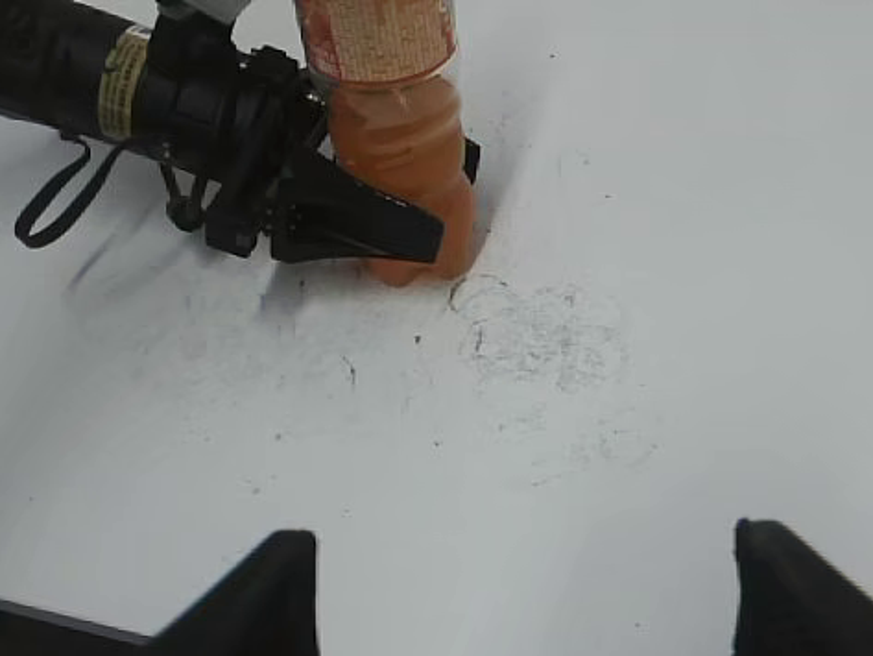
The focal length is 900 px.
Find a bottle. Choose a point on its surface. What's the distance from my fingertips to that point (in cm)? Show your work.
Where the fingertips would meet: at (526, 599), depth ≈ 12.1 cm
Bottle: at (381, 56), depth ≈ 32.3 cm
Forward = object depth − fingertip depth = 32.3 − 12.1 = 20.2 cm
Right of the fingertips ≈ -5.4 cm
Down from the fingertips ≈ -15.0 cm
Distance = √(forward² + right² + down²) = √(20.2² + (-5.4)² + (-15.0)²) = 25.7 cm
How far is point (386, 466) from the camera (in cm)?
38.1
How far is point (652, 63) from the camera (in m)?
0.53
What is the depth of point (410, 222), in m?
0.39
